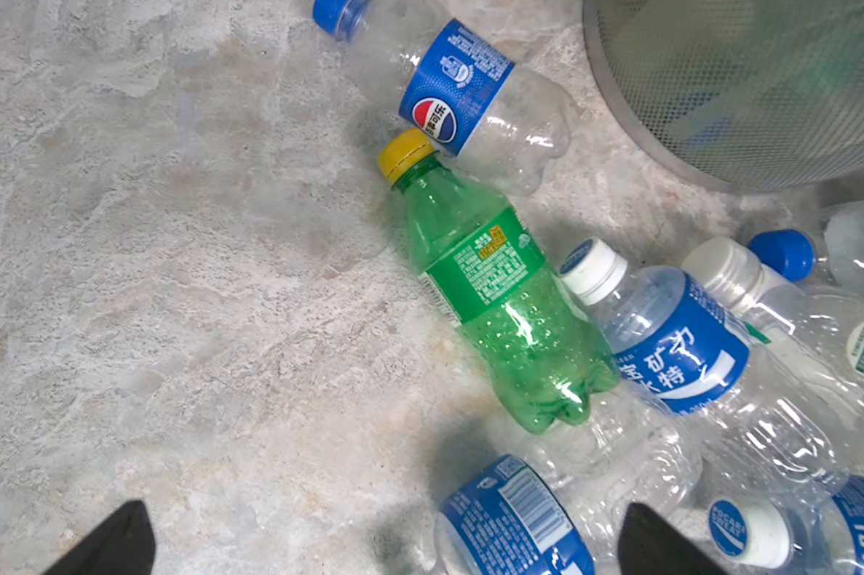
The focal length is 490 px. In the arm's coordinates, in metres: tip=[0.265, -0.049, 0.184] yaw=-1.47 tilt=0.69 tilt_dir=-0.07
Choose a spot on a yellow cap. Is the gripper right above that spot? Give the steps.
Yellow cap: pixel (406, 155)
Where the gripper would land: (333, 417)
Offset right in the image ≈ 0.033 m
Offset up in the image ≈ 0.125 m
Image right, in the arm's axes = (cos(yaw), sin(yaw)) = (cos(-1.47), sin(-1.47)) = (0.101, -0.995)
Image up, in the arm's axes = (-sin(yaw), cos(yaw)) = (0.995, 0.101)
Move = offset right × image right + offset up × image up = 0.033 × (0.101, -0.995) + 0.125 × (0.995, 0.101) = (0.128, -0.020) m
Goal = tip + move = (0.265, -0.049) + (0.128, -0.020) = (0.393, -0.069) m
Distance to move = √(0.128² + (-0.020)²) = 0.130 m
Lined up (within 0.02 m)? 0.130 ≥ 0.02, so no
